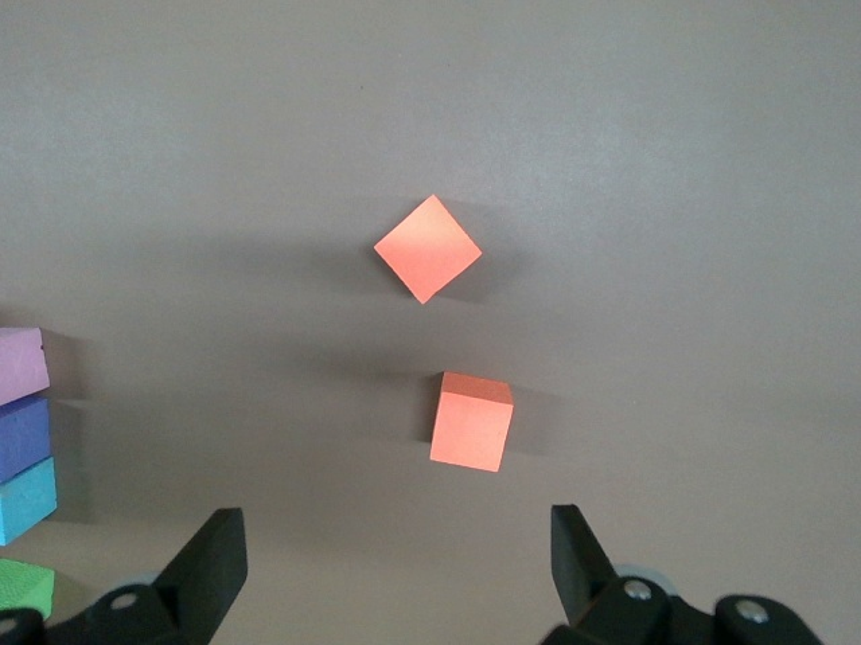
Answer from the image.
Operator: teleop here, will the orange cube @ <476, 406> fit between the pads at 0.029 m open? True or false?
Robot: False
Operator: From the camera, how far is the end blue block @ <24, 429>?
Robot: About 0.487 m.
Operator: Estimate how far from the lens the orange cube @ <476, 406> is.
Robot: Its depth is about 0.424 m.
